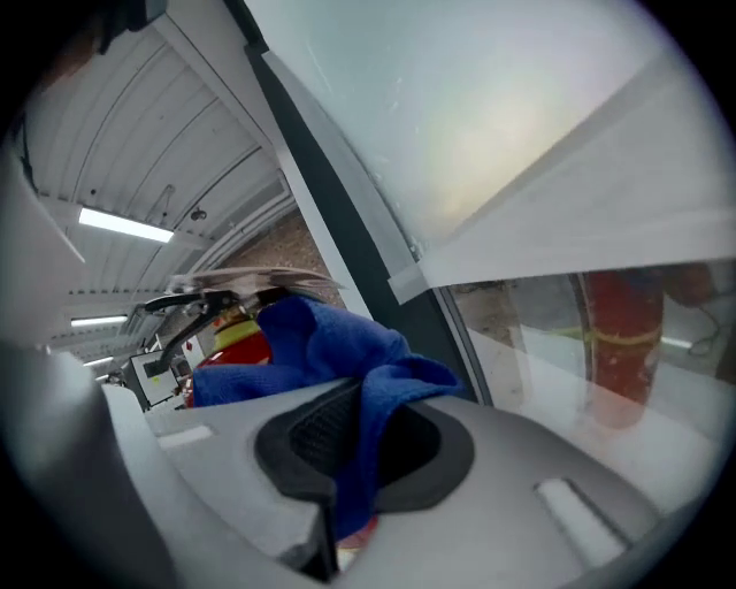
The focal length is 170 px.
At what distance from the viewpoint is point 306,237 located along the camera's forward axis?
2427 mm

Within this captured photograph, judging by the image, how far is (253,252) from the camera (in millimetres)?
2478

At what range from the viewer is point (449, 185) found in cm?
10.6

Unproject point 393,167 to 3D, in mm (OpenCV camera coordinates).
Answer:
(28, -148, 177)

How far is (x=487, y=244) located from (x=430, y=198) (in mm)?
71

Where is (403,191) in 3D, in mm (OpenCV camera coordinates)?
(41, -126, 194)

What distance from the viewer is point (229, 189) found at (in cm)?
174.8

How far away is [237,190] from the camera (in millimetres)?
1853

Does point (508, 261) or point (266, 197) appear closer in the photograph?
point (508, 261)

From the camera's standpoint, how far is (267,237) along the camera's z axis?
8.065 ft

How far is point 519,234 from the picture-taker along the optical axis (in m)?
0.07

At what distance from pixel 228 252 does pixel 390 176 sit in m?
3.31

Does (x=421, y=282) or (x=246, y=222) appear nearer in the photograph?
(x=421, y=282)

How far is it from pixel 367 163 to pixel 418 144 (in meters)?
0.20

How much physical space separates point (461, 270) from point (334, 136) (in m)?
0.39

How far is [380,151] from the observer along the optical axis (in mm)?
184

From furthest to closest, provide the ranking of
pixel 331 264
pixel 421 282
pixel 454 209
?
pixel 331 264 → pixel 421 282 → pixel 454 209
